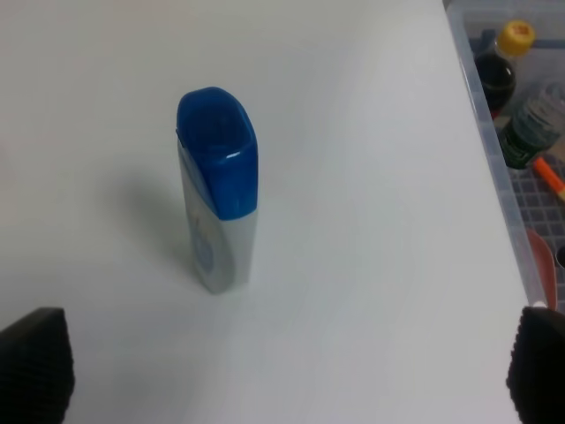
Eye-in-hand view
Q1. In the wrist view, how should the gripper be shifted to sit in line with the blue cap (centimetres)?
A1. 3.0 cm left, 1.4 cm up

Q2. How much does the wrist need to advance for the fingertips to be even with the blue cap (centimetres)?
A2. 14.0 cm

